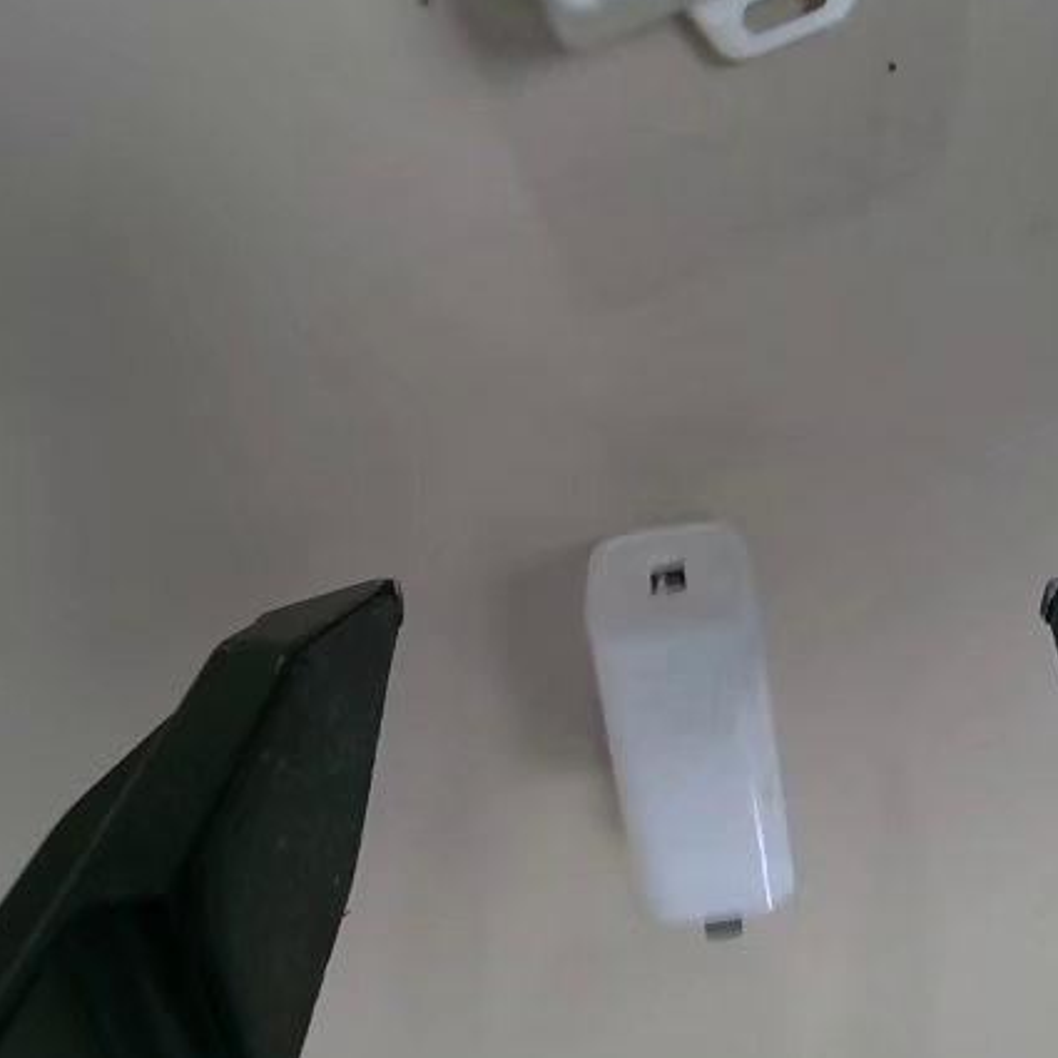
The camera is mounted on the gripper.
Prompt: What's the white charger's width? Report lengths in m.
Response: 0.023 m

Prompt: Before I go further, how long is the white charger? Report lengths in m.
Response: 0.060 m

Prompt: In this picture, how far from the camera is the white charger? Report lengths in m.
Response: 0.134 m

